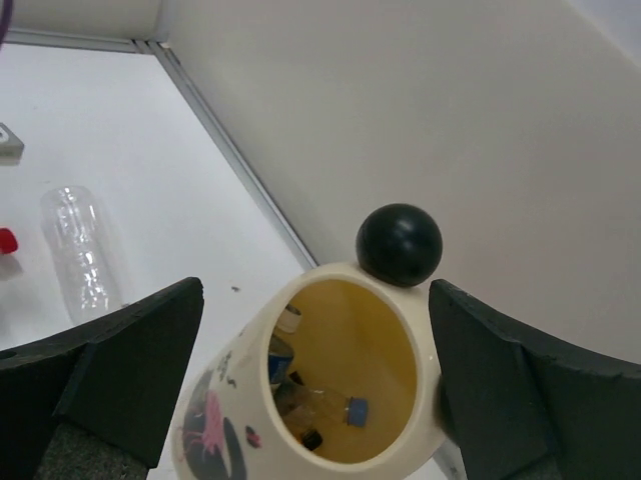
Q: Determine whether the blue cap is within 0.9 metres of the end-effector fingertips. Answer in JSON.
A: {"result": true}
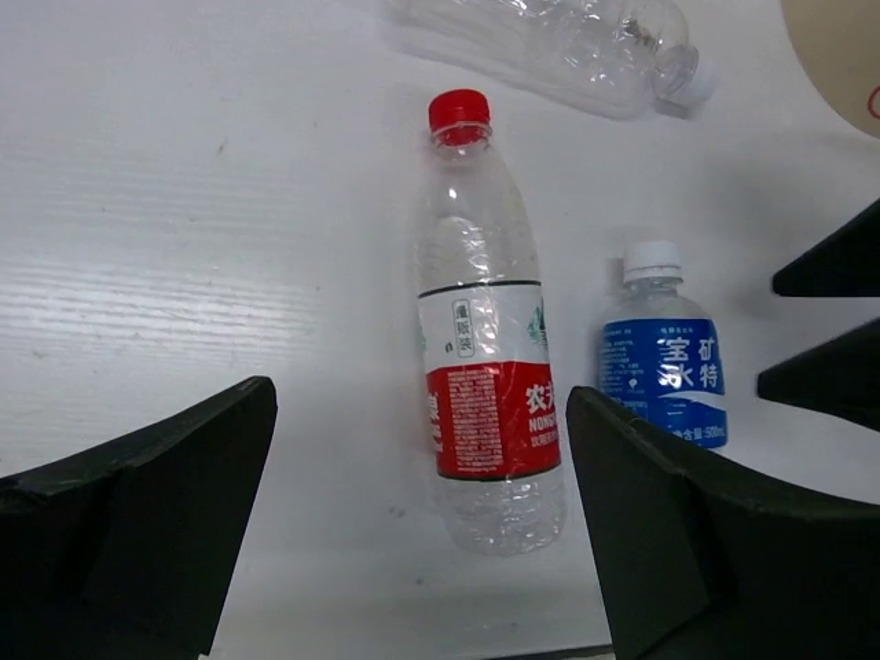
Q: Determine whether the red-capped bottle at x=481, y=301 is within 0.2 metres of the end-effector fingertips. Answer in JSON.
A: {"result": true}
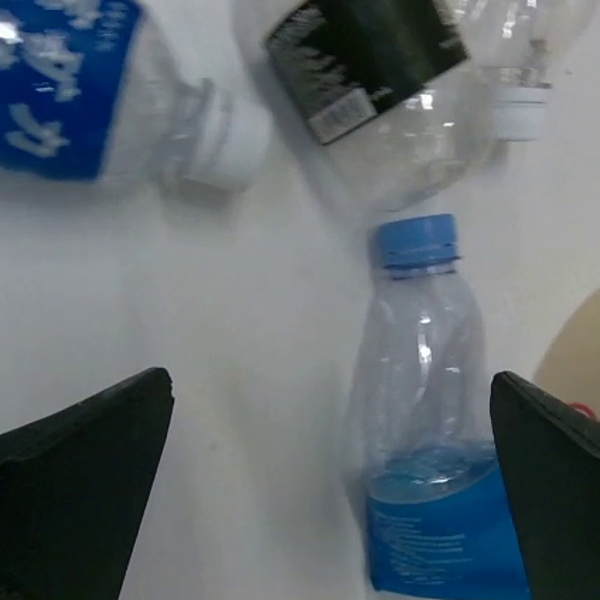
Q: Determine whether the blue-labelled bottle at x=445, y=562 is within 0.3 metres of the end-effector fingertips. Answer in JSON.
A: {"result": true}
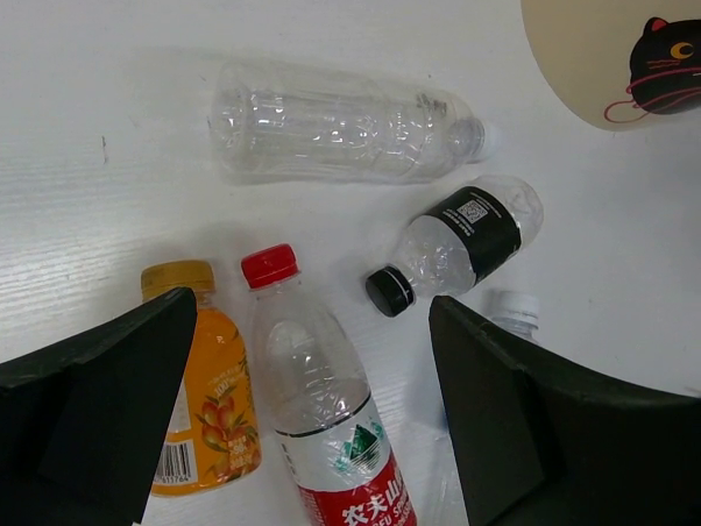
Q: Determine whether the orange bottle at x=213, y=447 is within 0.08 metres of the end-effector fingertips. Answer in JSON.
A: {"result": false}
